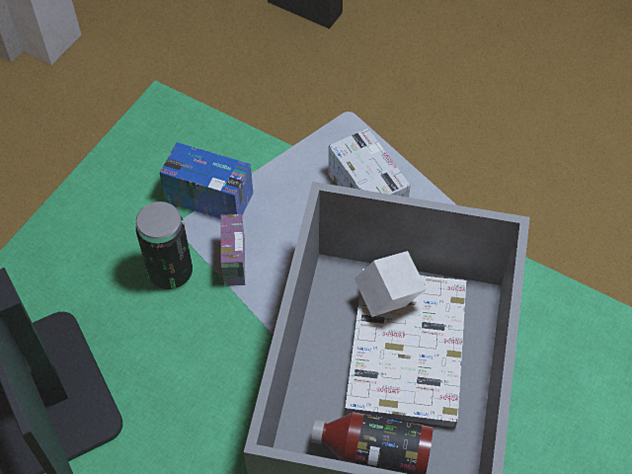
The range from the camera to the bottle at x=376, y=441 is 1.30 metres.
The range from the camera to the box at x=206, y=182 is 1.51 metres.
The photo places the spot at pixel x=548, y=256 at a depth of 2.44 metres.
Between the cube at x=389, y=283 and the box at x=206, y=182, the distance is 0.33 metres.
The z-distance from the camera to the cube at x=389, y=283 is 1.38 metres.
